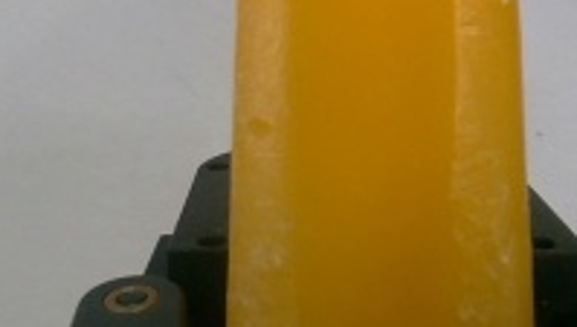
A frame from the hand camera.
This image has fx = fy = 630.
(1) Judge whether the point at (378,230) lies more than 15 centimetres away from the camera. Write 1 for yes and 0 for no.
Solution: 0
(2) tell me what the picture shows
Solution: it's a close-up of a yellowish-orange bar in front of dark mechanical parts, with a plain pale grey surface behind.
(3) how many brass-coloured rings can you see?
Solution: there's just one.
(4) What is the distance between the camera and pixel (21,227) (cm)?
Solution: 17.1
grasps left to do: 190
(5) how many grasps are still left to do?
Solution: 190 grasps
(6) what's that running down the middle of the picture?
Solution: a smooth yellow-orange bar
